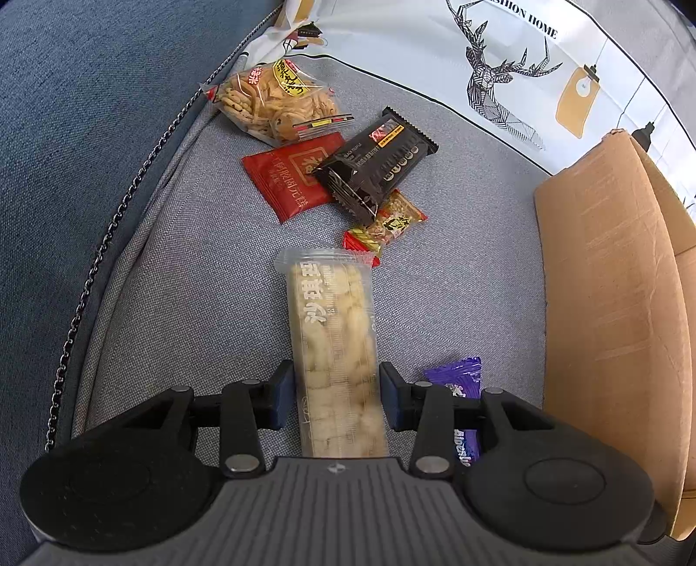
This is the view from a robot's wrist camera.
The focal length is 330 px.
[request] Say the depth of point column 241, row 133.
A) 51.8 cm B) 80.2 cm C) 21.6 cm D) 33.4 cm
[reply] C)
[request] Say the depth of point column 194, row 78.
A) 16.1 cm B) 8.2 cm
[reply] A)
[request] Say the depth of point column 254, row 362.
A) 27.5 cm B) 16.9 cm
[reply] B)
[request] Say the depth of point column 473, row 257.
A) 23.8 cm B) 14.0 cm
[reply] A)
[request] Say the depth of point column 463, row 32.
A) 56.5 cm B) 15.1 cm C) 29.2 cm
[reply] C)
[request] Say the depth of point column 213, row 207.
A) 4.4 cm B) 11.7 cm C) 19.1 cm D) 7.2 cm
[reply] C)
